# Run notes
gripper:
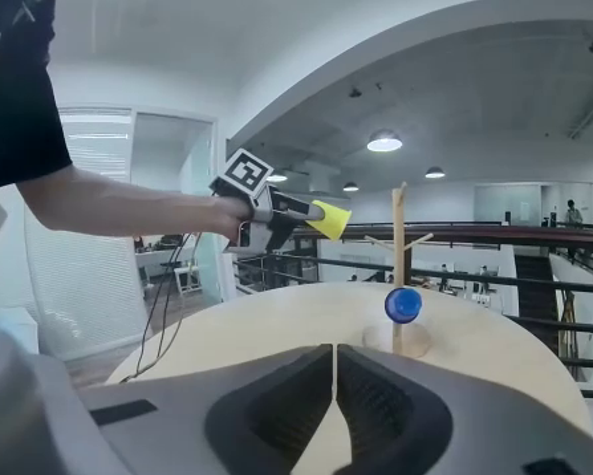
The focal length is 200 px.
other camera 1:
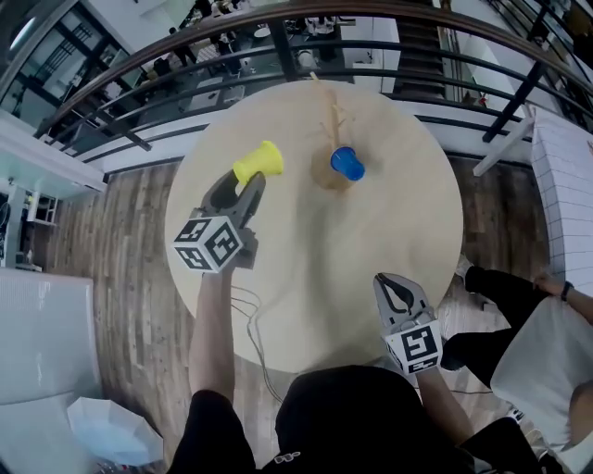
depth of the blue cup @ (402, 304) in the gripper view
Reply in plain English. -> Around 11.6 inches.
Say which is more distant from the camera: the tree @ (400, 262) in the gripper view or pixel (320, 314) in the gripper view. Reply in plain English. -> Pixel (320, 314) in the gripper view is the farther one.
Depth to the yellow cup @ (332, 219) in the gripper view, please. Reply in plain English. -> That's 15.0 inches.
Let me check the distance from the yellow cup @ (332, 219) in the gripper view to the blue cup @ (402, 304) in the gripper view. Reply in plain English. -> That's roughly 8.0 inches.
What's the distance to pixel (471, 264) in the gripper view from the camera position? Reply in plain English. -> 158.6 inches from the camera.
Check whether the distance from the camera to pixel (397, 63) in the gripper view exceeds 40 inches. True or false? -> True
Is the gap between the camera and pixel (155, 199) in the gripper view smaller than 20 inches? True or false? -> True
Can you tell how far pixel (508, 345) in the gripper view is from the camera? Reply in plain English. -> 9.6 inches or so.
